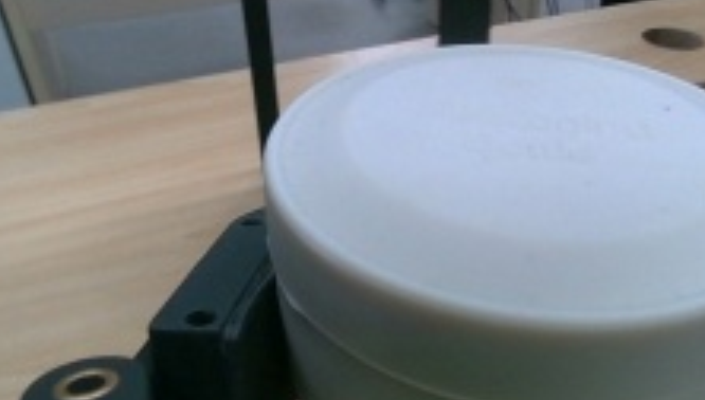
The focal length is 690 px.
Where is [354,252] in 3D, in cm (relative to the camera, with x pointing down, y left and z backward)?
(0.5, 0.0, -6.1)

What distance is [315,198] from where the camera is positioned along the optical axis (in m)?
0.068

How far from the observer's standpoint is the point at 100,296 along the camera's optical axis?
0.921ft

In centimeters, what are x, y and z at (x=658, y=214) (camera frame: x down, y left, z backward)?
(0.1, -3.0, -6.4)

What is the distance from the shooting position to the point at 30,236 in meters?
0.317

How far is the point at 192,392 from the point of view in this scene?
7.4cm

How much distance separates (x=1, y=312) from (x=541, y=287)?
26.6 centimetres

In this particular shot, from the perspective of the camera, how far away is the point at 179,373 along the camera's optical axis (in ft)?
0.242

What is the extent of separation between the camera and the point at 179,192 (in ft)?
1.136

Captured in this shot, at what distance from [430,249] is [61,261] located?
27.3cm

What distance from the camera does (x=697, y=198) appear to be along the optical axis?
0.215 feet

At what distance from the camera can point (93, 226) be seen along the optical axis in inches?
12.69
